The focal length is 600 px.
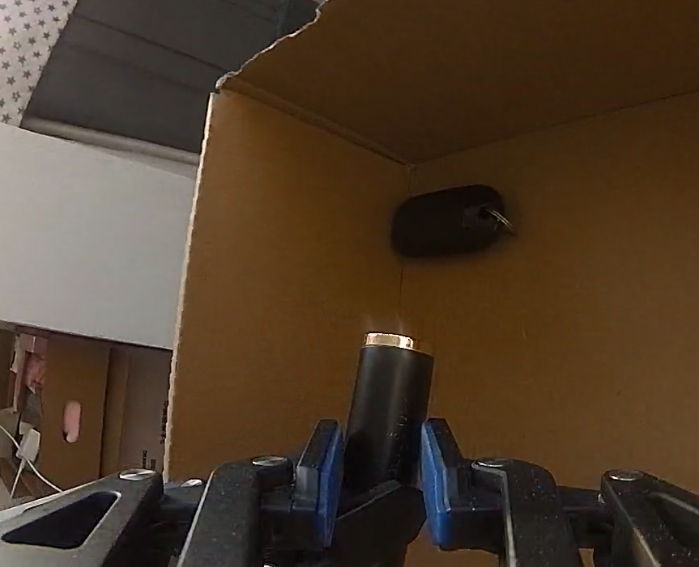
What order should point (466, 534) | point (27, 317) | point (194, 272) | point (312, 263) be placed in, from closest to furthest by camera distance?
point (466, 534) < point (194, 272) < point (312, 263) < point (27, 317)

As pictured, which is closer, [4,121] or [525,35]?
[525,35]

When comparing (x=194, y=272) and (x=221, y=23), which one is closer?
(x=194, y=272)

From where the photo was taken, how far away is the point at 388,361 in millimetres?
149

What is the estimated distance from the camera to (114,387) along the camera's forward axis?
0.974m

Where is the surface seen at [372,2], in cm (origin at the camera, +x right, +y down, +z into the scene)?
(0.6, -8.5, 16.9)

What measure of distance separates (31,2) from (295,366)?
89.6cm

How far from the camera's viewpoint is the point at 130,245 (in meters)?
0.891

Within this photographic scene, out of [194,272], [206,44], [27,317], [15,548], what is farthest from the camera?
[206,44]

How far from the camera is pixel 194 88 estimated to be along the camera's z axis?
1.038 meters

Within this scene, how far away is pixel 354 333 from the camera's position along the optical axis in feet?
0.861

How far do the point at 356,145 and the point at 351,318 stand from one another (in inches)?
3.01

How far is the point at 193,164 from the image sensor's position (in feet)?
3.431

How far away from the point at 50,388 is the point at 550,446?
0.920 meters

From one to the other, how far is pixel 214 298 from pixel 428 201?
10.5 cm

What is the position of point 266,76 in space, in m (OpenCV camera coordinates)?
(-0.033, -0.080, 0.223)

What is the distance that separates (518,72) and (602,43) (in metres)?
0.034

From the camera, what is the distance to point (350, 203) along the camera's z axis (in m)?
0.263

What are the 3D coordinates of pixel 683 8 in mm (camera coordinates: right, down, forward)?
(92, -77, 137)

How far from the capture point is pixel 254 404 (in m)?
0.226

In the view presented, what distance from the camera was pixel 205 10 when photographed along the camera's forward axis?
1.034 meters

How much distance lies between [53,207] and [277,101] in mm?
703

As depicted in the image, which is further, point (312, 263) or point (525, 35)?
point (312, 263)
